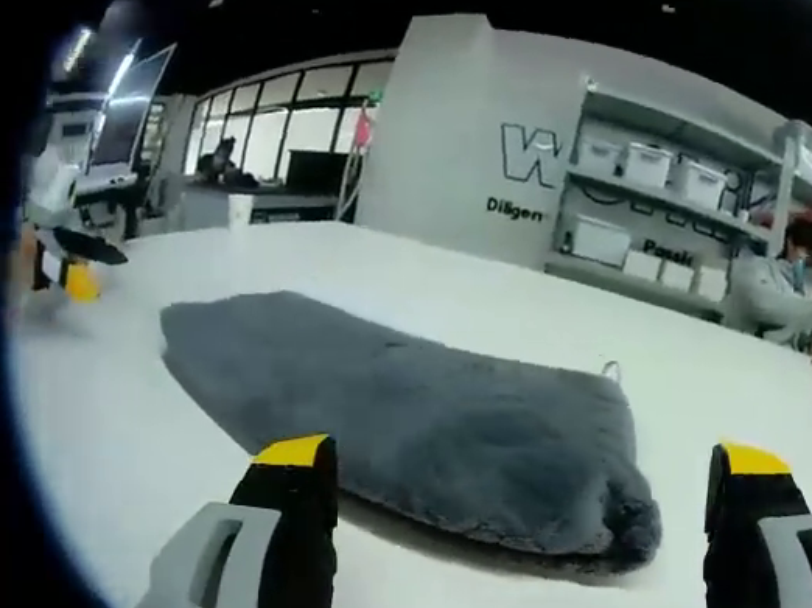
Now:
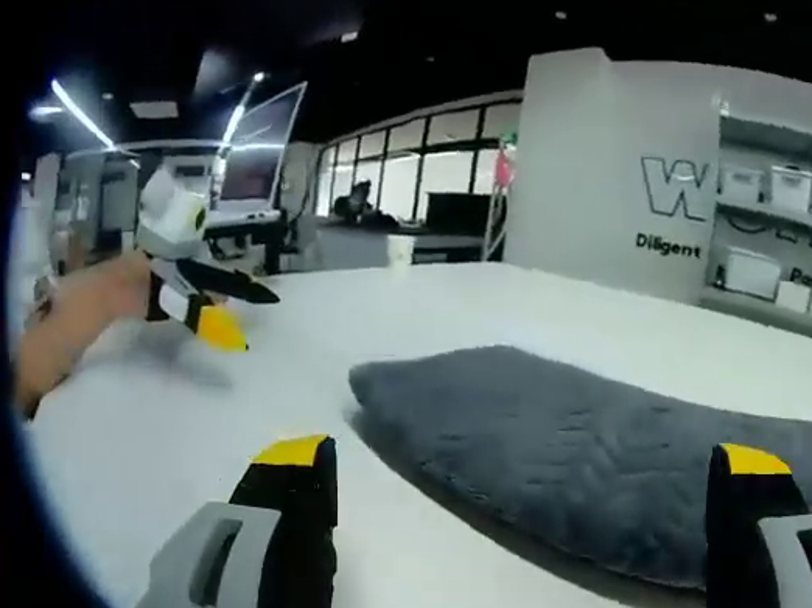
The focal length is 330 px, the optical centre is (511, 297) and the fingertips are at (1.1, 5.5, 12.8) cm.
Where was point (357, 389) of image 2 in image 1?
[165, 329]
